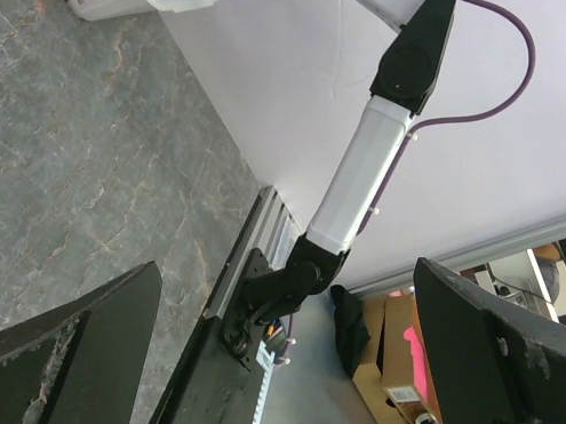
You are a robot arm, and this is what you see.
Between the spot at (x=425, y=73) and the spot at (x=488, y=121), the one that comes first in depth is the spot at (x=425, y=73).
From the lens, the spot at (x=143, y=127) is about 56.1 cm away.
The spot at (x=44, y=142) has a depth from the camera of 41.0 cm.
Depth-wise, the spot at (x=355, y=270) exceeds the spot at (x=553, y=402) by 89.3 cm.
